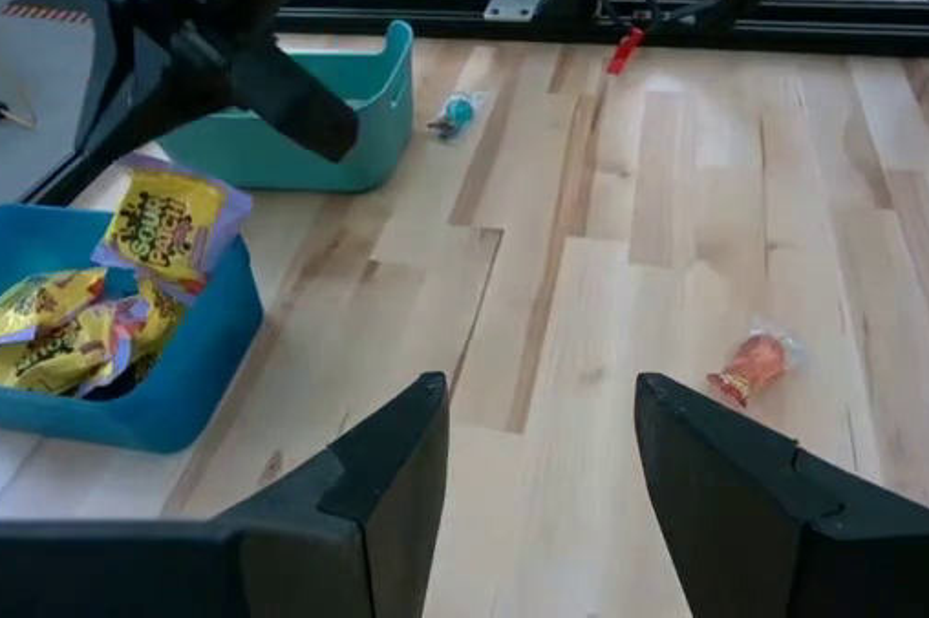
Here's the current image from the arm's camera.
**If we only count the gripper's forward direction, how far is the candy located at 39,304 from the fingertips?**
21.8 cm

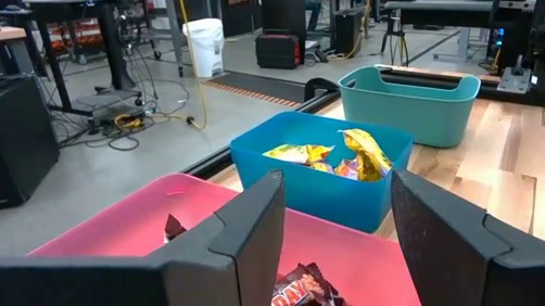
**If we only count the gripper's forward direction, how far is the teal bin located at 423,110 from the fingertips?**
36.6 cm

